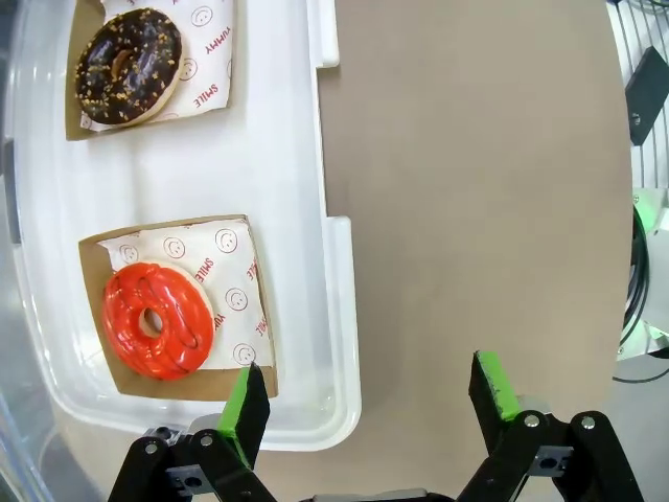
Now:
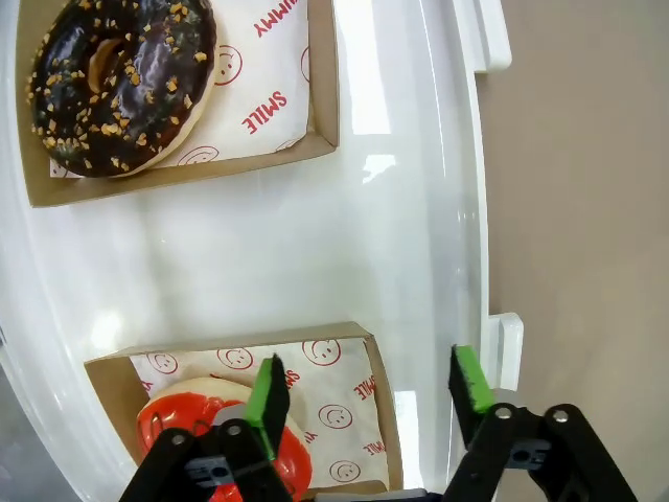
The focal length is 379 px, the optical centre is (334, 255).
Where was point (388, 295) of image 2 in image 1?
[267, 205]
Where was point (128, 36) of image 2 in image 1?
[135, 48]
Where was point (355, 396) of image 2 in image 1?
[248, 279]
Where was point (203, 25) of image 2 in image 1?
[174, 45]
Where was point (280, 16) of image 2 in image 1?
[220, 42]
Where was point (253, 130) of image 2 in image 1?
[198, 105]
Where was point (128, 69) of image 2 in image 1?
[133, 66]
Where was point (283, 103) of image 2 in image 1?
[216, 90]
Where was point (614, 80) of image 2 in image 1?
[442, 68]
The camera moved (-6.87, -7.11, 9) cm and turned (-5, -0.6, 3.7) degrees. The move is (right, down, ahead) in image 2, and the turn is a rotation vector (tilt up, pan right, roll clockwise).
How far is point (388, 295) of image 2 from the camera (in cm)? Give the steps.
In image 1: (267, 205)
Lens distortion: small
With the camera's turn undone = (267, 205) rotated by (5, 0.6, -3.7) degrees = (266, 175)
Shift in x = 266 − 388 = -122 px
Pixels from centre = 266 − 334 = -68 px
Depth = (focal length × move right − pixels from centre × move ahead) ÷ shift = (379 × (-6.87) − (-68) × 9) ÷ (-122) = (-2603.73 − (-612)) ÷ (-122) = -1991.73 ÷ (-122) = 16.3 cm
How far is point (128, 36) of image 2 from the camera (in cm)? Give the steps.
In image 1: (135, 48)
Lens distortion: too large to triangulate
Depth by eye ≈ 10.8 cm
